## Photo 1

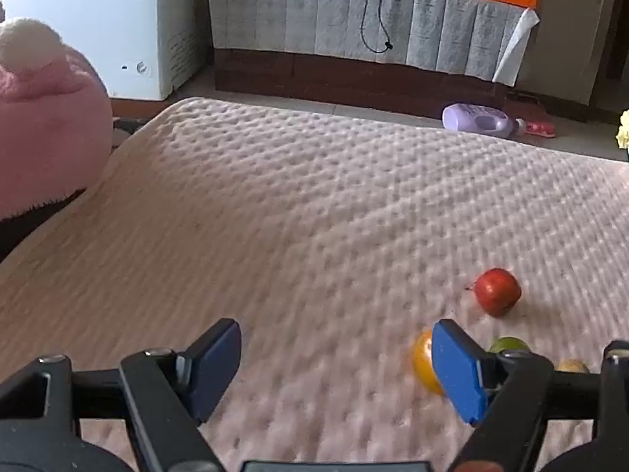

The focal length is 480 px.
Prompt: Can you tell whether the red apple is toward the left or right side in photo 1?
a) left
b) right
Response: b) right

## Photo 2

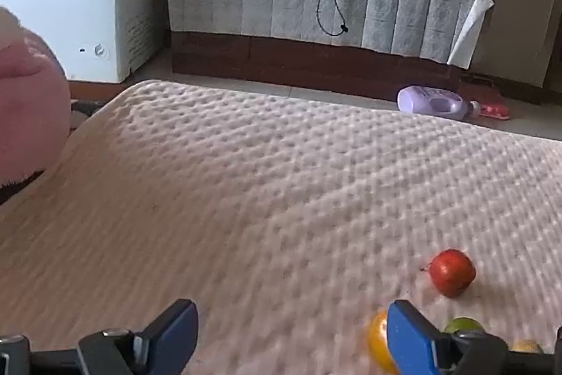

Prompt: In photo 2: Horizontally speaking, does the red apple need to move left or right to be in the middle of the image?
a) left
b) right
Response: a) left

